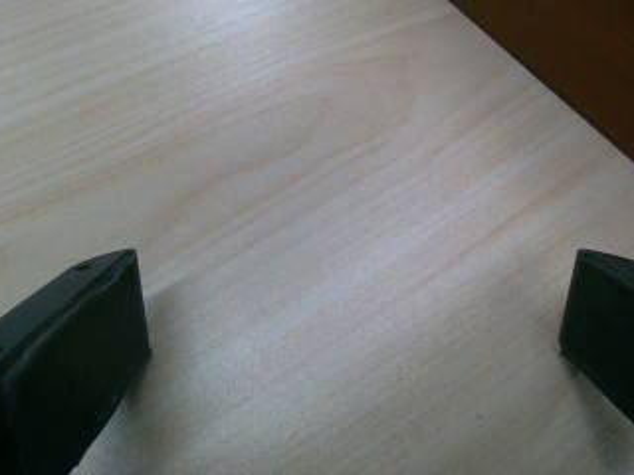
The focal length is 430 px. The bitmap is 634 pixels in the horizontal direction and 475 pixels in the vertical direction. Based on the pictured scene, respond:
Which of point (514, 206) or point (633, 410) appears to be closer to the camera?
point (633, 410)

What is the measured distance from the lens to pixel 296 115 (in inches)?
5.12

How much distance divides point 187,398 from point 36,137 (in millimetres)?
90

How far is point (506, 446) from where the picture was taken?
0.09 meters

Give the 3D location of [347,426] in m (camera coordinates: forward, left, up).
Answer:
(0.093, -0.007, -0.041)

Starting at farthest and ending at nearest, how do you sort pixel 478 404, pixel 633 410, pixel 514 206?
pixel 514 206, pixel 478 404, pixel 633 410

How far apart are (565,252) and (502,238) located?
1.6 centimetres

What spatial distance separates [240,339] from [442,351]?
47mm

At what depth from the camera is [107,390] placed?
0.07 metres

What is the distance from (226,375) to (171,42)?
0.364 feet

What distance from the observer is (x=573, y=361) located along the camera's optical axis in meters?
0.09

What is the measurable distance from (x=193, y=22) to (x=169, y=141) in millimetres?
51

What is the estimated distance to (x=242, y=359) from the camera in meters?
0.10

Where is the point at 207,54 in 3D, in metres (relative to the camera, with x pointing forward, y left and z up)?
(0.141, 0.036, 0.060)

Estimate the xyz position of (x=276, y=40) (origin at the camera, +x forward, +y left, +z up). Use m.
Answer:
(0.144, 0.014, 0.066)

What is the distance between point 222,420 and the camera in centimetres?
9.3

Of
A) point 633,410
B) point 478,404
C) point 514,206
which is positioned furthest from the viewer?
point 514,206

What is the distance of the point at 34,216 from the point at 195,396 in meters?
0.07

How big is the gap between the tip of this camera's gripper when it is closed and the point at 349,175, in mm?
26

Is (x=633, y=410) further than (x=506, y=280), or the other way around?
(x=506, y=280)

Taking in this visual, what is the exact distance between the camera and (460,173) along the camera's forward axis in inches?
4.82

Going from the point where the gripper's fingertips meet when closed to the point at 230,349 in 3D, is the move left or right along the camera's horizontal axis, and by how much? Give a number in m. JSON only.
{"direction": "left", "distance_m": 0.028}

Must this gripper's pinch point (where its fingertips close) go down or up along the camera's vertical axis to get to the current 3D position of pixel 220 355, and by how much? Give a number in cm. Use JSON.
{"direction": "down", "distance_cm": 2.0}

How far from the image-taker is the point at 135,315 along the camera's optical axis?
0.258 feet

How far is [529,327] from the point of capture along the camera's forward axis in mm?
104

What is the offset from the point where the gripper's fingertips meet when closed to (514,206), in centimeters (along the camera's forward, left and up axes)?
(0.4, -4.6, 1.6)
